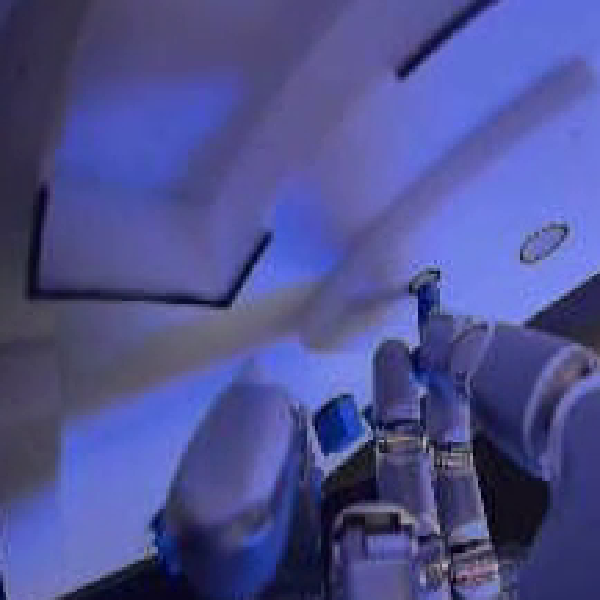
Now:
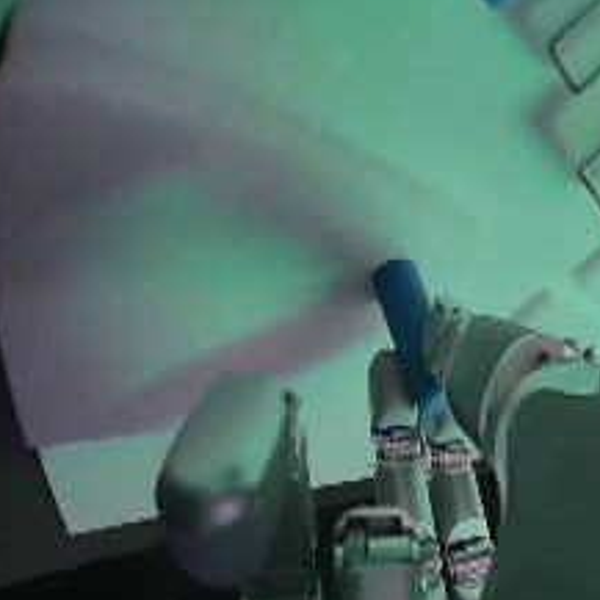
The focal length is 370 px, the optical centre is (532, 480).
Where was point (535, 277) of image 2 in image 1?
[223, 359]
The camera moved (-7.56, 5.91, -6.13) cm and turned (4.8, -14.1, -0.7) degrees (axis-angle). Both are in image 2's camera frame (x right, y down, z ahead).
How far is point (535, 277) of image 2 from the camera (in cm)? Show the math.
Same point in image 1: (223, 359)
Lens distortion: too large to triangulate
Depth by eye ≈ 17.9 cm
